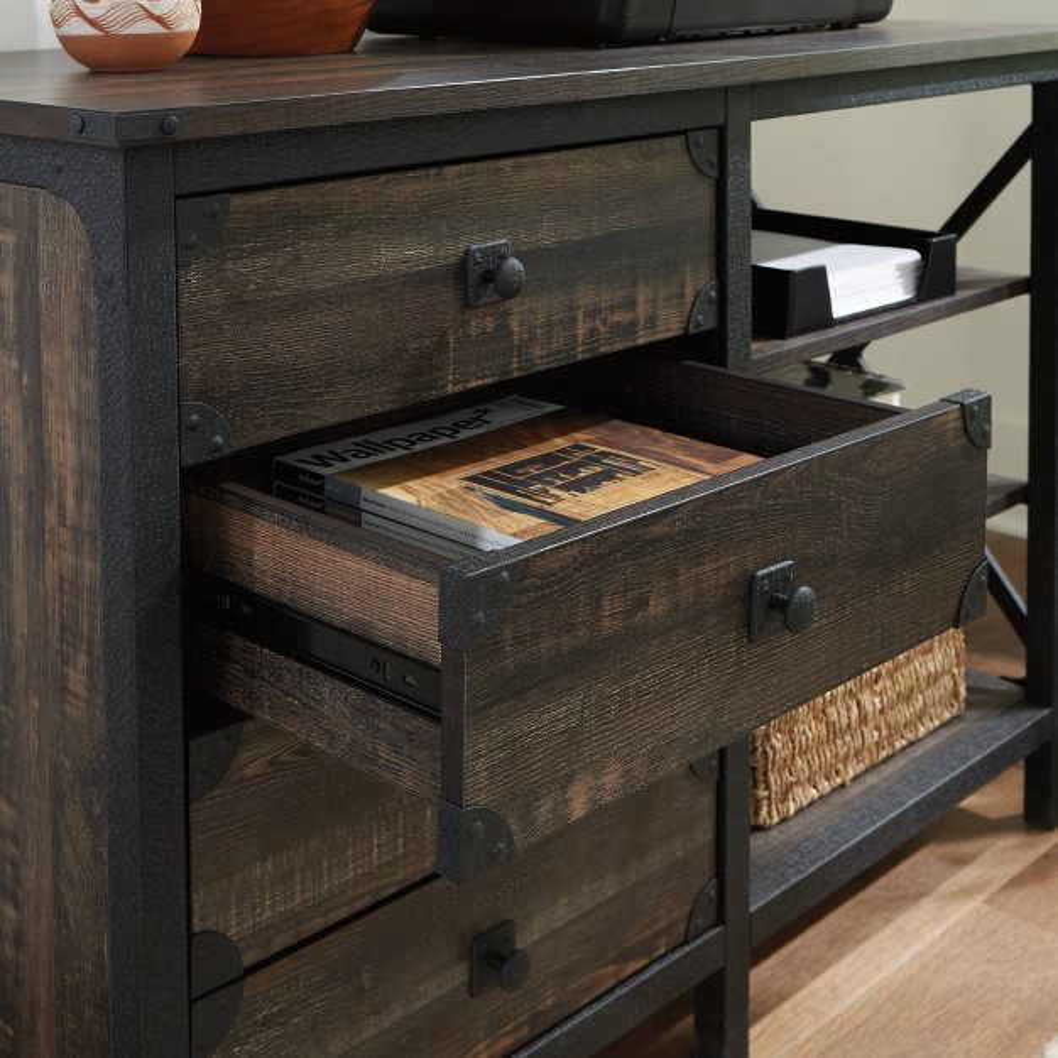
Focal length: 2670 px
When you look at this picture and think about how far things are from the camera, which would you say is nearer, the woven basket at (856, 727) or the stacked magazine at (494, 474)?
The stacked magazine.

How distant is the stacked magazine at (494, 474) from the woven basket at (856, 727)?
About 0.75 metres.

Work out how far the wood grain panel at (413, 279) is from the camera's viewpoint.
About 1.79 metres.

